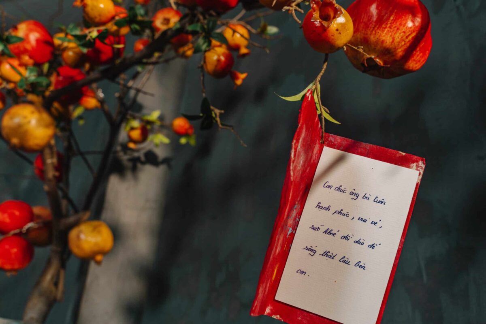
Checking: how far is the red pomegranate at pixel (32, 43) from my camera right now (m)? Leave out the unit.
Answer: 0.653
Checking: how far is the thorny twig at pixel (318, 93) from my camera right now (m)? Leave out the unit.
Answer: 0.436
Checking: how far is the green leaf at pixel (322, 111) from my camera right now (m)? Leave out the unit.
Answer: 0.444
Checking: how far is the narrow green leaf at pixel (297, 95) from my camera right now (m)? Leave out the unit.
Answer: 0.457
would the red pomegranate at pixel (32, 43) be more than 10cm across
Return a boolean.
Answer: false
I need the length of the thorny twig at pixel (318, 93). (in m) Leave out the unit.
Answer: 0.076
